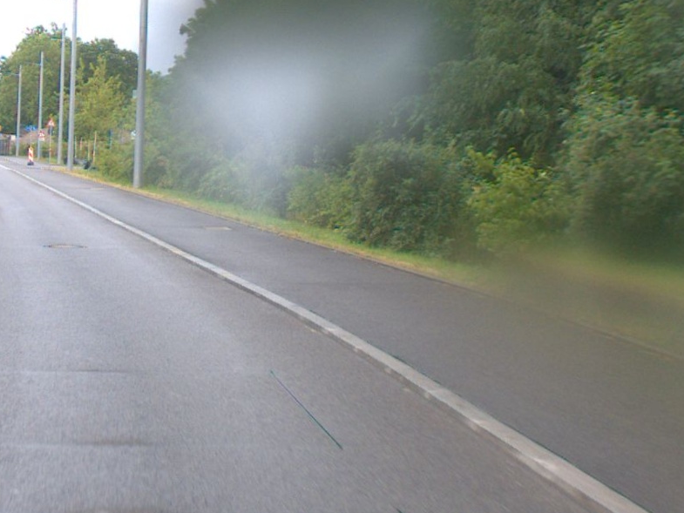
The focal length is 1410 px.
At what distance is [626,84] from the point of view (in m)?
20.6

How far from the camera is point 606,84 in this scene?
20.7 meters

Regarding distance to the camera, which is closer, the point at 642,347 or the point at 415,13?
the point at 642,347

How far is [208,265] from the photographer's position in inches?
755

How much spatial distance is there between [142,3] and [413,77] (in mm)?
22050

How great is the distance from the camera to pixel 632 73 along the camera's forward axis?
761 inches

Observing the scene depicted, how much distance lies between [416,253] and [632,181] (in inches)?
307

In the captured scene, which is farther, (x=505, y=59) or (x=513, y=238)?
(x=505, y=59)

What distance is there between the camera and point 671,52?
64.8 feet

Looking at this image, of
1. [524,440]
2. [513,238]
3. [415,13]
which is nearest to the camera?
[524,440]

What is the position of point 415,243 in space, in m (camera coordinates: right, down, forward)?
(1.15, -0.20, 22.82)

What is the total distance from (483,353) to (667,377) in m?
1.67

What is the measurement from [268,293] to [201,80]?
1934 inches

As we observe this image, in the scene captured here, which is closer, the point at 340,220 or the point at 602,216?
the point at 602,216

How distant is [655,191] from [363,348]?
5.13 metres

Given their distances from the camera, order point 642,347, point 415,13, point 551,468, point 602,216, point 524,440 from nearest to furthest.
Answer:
point 551,468
point 524,440
point 642,347
point 602,216
point 415,13

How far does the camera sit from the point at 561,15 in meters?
26.1

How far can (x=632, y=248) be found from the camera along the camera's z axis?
1546cm

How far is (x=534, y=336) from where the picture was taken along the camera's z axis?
486 inches

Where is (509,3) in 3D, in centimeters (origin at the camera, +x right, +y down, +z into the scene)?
(329, -478, 2816)

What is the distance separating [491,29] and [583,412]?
639 inches

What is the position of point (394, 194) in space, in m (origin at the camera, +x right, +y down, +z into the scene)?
(0.83, -0.96, 23.21)

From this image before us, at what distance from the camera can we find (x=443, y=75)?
25.9 metres
